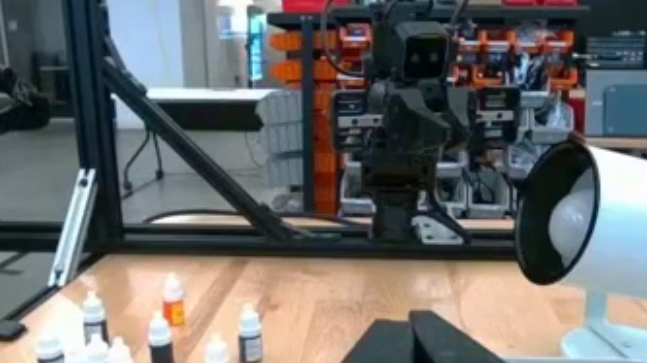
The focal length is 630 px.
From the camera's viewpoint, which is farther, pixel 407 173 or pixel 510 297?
pixel 407 173

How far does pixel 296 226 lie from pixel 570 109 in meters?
1.74

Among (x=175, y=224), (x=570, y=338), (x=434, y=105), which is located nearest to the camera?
(x=570, y=338)

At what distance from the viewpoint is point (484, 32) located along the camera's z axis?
2.29 m

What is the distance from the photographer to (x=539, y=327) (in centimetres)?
57.1

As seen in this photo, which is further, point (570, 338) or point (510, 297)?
point (510, 297)

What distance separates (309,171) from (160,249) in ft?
6.53

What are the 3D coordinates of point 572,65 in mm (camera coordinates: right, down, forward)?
(896, -416, 2258)

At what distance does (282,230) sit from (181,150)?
15.4 cm

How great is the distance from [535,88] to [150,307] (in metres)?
1.92

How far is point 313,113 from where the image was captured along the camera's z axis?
2.71 meters

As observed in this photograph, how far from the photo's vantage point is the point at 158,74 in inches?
196.34

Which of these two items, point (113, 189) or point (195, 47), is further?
point (195, 47)

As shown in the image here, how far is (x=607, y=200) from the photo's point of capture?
41.1 cm

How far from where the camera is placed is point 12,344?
1.818 feet

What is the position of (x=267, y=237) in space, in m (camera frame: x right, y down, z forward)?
(-0.070, 0.072, 0.788)

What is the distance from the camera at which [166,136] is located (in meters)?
0.76

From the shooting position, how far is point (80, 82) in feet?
2.47

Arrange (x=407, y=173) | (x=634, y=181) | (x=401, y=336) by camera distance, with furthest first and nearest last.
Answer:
(x=407, y=173) > (x=634, y=181) > (x=401, y=336)

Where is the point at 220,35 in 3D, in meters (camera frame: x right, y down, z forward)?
(-0.790, -1.116, 4.983)

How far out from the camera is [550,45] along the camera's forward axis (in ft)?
7.21

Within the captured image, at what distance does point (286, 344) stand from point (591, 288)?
0.26 meters

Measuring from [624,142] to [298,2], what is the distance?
4.588ft
